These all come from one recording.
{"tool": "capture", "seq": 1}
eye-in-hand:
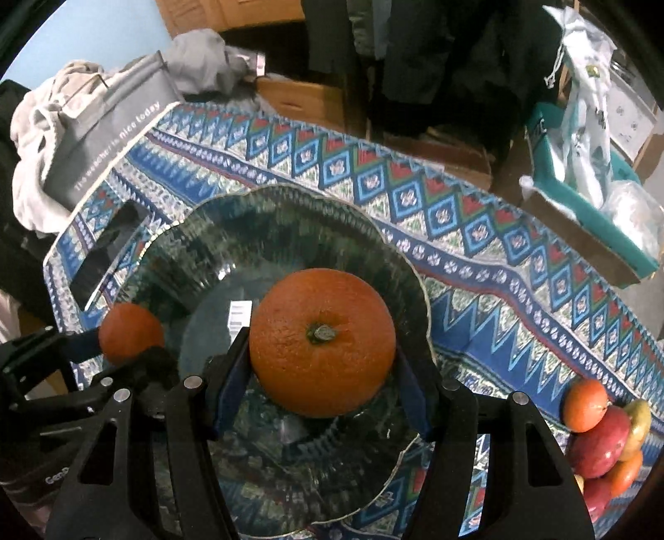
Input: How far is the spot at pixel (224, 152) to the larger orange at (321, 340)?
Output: 28.2 centimeters.
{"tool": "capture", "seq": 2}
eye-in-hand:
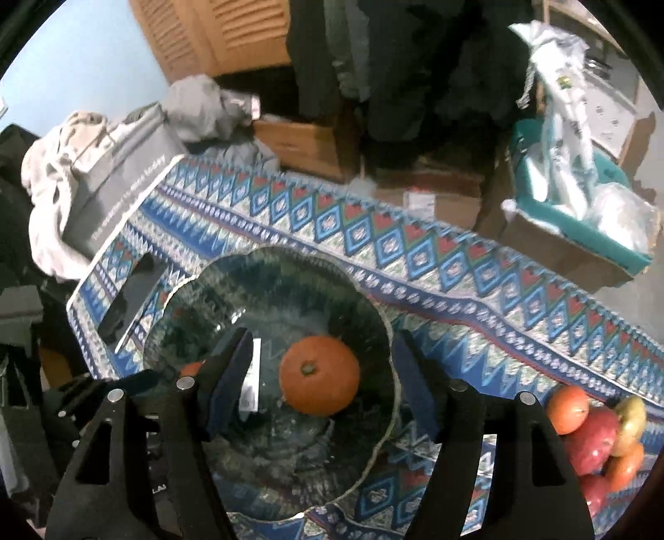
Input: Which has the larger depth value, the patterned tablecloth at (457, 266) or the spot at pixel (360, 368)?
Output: The patterned tablecloth at (457, 266).
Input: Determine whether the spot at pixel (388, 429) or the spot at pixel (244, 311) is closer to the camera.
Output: The spot at pixel (388, 429).
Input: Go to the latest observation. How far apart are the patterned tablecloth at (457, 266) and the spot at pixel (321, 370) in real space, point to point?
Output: 16.1 centimeters.
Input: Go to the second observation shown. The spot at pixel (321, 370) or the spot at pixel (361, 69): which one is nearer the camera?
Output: The spot at pixel (321, 370).
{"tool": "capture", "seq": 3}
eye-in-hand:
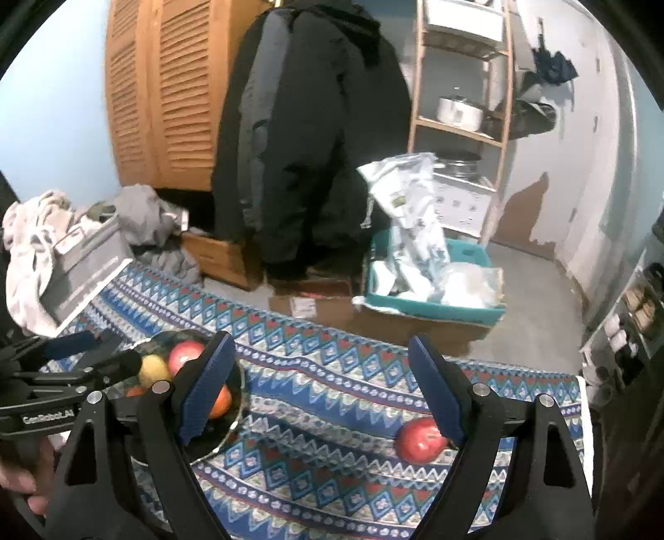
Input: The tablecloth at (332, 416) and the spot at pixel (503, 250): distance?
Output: 163.0 centimeters.
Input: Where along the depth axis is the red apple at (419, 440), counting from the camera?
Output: 24.6 centimeters.
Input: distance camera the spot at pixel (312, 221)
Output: 70.4 centimeters.
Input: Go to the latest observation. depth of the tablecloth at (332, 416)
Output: 31.8 centimeters.
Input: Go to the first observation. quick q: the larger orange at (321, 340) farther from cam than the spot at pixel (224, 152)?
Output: No.
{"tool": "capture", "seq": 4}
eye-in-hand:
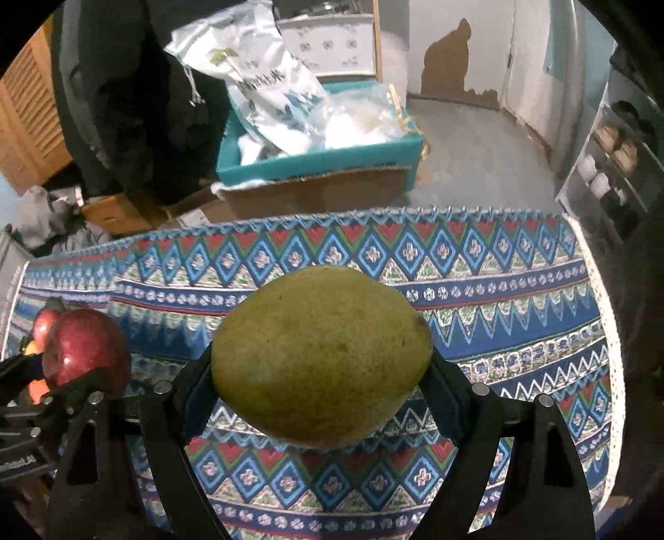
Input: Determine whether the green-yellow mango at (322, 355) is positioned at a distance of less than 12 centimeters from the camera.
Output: Yes.
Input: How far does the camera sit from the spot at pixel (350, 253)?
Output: 24.0 centimeters.
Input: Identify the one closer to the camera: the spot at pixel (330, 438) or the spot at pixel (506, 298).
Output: The spot at pixel (330, 438).
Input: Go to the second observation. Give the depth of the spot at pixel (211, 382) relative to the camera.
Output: 7.6 centimeters.
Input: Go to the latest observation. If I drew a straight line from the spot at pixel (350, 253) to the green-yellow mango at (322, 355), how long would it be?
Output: 17.3 centimeters.
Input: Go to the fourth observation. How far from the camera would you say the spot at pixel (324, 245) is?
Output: 24.5 centimeters.
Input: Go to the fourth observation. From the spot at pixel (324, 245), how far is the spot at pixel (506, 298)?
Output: 19.5 centimeters.
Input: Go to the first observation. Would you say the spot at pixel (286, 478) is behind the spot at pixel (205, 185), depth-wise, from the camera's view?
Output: No.
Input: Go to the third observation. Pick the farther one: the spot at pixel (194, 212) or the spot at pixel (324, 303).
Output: The spot at pixel (194, 212).
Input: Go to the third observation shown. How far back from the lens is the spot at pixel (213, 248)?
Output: 94.3 centimeters.
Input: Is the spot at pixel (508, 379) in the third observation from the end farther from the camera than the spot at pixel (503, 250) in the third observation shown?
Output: No.
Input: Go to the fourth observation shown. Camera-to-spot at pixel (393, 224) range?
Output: 24.2 centimeters.
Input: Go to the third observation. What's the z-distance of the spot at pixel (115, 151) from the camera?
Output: 82.8 centimeters.
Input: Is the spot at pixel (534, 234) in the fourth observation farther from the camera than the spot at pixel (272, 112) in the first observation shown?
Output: No.
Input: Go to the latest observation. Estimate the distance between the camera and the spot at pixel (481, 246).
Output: 22.5 centimeters.
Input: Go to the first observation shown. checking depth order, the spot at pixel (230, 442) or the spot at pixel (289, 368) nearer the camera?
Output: The spot at pixel (289, 368).
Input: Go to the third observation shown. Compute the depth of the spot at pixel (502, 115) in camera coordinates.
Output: 52.2 centimeters.
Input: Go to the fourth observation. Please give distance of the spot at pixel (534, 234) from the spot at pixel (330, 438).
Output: 29.8 centimeters.
